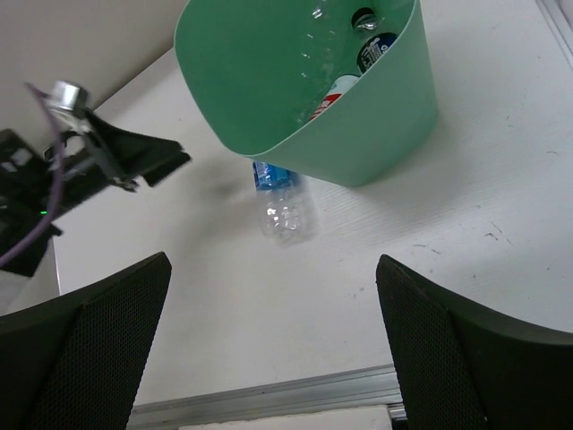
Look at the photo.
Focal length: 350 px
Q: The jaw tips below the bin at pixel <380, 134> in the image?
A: Yes.
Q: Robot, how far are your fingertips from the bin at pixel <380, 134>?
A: Close to 0.266 m.
